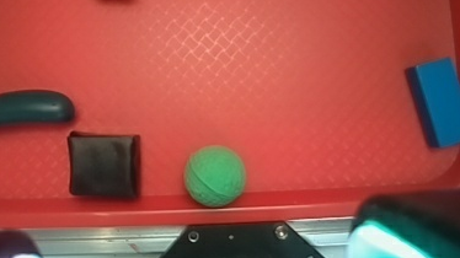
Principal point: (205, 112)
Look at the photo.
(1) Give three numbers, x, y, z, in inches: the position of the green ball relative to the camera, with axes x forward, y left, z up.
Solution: (9.8, -0.3, -1.5)
